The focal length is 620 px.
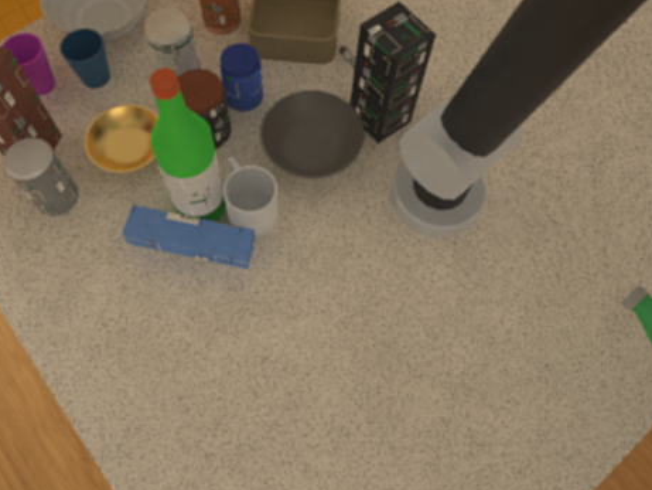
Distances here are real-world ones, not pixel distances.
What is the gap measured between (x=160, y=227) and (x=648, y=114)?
0.789 m

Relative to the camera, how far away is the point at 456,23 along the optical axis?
108.6 cm

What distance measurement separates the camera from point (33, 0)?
1.199 m

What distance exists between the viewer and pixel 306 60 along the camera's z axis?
1.032 m

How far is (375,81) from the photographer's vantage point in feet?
2.860

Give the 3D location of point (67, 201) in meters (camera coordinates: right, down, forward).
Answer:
(-0.381, -0.063, 0.889)

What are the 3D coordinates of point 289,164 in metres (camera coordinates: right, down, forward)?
(-0.057, -0.123, 0.949)

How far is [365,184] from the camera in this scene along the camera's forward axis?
952mm

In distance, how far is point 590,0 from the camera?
48.5cm

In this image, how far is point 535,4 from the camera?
53.1 centimetres

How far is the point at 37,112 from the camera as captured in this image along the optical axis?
2.876 ft

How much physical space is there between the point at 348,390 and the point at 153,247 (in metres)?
0.340

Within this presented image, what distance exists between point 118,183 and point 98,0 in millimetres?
379

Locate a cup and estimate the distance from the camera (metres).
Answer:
(85, 48), 0.982 metres
